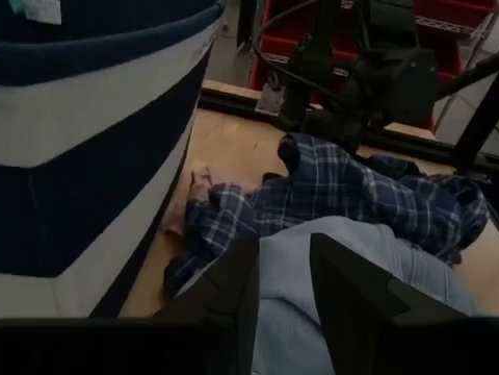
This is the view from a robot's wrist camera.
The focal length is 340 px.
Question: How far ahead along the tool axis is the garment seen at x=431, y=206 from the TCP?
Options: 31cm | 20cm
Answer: 20cm

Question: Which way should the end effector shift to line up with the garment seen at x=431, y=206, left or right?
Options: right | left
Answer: right

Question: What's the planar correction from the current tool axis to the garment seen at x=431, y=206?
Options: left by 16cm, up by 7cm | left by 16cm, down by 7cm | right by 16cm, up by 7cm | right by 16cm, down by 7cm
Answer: right by 16cm, down by 7cm

